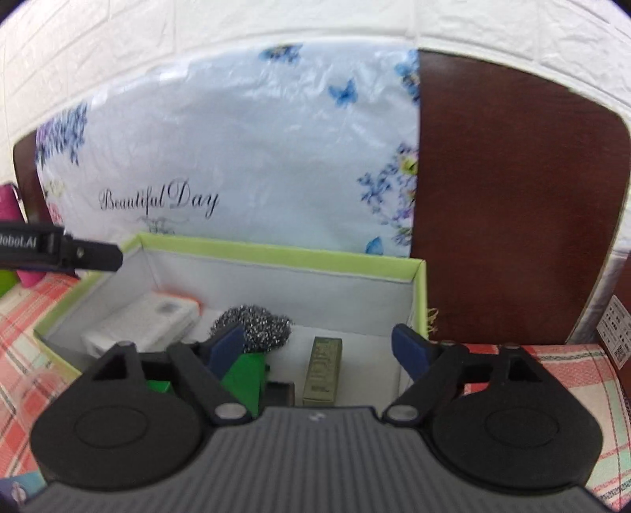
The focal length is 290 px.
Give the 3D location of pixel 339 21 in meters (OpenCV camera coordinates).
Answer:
(0.017, -0.171, 0.165)

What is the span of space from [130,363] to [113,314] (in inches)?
8.80

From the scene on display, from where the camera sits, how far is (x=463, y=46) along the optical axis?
153mm

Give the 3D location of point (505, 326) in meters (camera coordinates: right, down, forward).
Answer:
(0.183, 0.069, 0.235)

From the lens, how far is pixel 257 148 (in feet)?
0.672

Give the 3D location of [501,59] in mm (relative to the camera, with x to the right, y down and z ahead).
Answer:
(138, -145, 149)

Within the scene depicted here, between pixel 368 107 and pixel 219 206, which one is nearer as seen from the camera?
pixel 368 107

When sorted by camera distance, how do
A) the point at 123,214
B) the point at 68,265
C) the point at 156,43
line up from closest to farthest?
the point at 68,265 → the point at 156,43 → the point at 123,214

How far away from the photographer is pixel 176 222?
0.255 m

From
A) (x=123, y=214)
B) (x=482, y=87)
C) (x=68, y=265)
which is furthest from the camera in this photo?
(x=123, y=214)

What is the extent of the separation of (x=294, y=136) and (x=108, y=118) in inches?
7.80

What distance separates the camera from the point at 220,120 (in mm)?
199

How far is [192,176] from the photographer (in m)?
0.227

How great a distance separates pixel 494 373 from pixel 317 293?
0.178m

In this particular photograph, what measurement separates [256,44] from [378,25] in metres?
0.093

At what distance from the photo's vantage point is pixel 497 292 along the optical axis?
22.0cm

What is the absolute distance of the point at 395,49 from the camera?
0.506ft

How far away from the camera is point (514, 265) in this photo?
20.5 cm

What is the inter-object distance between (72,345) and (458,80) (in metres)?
0.365

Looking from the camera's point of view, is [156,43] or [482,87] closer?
[482,87]

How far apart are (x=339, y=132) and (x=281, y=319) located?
0.150 meters

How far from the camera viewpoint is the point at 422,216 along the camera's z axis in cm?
20.6

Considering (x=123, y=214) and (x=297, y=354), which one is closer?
(x=297, y=354)
